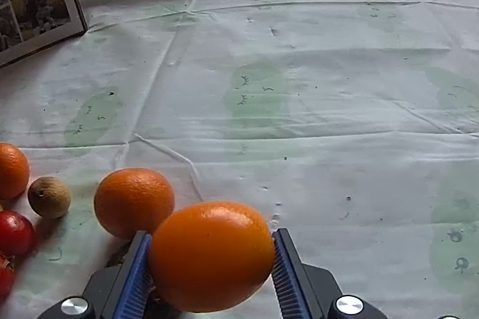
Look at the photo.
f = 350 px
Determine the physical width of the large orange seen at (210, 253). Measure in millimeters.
40 millimeters
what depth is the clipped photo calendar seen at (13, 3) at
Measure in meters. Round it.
0.35 meters
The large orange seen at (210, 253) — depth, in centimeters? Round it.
10 centimeters
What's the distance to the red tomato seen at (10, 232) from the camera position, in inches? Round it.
7 inches
